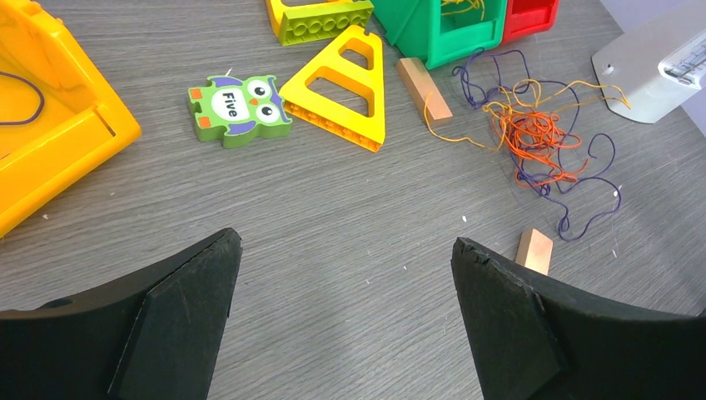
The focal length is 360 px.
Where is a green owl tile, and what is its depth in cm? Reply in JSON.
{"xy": [236, 106], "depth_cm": 26.9}
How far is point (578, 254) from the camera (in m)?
0.356
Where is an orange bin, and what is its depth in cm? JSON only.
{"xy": [84, 127], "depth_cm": 20.2}
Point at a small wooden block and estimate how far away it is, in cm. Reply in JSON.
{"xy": [413, 72], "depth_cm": 35.8}
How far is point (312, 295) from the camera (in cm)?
25.1
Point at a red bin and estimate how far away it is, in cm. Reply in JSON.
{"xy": [530, 17], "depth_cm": 42.6}
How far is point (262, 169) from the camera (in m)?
0.275
